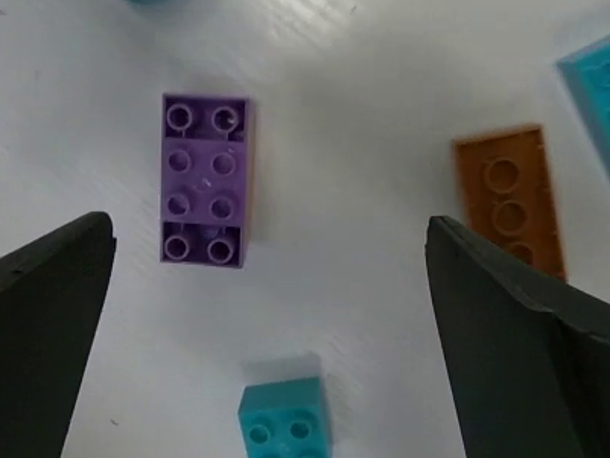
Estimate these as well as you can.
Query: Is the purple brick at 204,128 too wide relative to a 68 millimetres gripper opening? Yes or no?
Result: no
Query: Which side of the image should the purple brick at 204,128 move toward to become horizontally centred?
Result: right
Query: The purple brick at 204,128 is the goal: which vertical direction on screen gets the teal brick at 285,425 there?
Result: up
